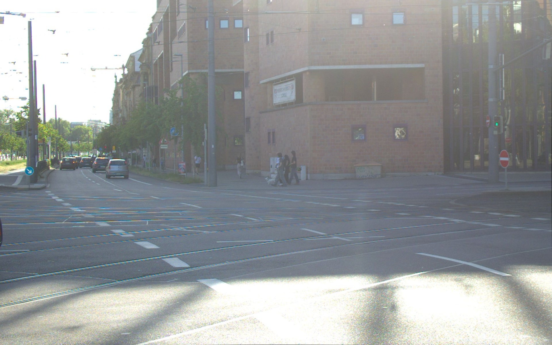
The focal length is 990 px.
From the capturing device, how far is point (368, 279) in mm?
11841

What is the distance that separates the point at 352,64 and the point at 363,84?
1407 cm

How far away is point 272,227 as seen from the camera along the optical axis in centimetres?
2074

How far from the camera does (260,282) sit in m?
11.8

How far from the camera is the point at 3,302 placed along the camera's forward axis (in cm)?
1118

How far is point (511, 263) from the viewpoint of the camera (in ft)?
43.0

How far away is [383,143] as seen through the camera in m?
57.0

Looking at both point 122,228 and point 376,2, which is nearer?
point 122,228

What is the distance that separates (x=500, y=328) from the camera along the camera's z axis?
8629 millimetres

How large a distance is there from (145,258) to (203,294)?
14.9 feet

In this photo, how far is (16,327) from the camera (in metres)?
9.28

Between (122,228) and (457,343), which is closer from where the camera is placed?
(457,343)

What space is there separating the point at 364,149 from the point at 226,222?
115ft

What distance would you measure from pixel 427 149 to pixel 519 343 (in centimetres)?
4948

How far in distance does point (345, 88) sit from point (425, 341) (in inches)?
2444

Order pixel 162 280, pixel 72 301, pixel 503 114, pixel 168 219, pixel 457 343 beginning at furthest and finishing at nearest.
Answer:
pixel 503 114
pixel 168 219
pixel 162 280
pixel 72 301
pixel 457 343

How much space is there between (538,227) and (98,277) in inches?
383

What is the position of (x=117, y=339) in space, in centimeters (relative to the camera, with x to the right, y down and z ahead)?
(-132, 142, 830)

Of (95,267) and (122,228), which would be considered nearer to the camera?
(95,267)

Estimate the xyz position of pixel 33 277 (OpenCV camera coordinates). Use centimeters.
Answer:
(-327, 146, 1339)

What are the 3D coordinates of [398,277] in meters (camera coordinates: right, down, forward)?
(1.53, 1.31, 12.04)

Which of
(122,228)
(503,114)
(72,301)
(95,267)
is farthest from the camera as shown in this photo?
(503,114)

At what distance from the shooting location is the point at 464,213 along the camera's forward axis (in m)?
23.8
